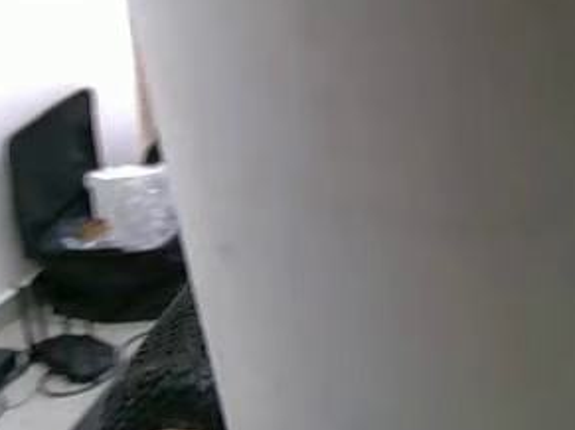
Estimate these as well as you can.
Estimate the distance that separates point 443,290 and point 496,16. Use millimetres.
18 mm.

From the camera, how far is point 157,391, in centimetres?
7 cm.

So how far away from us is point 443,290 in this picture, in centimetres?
5 cm.

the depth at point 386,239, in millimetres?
51 mm.

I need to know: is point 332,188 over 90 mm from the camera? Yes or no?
No.

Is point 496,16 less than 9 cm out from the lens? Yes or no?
Yes.

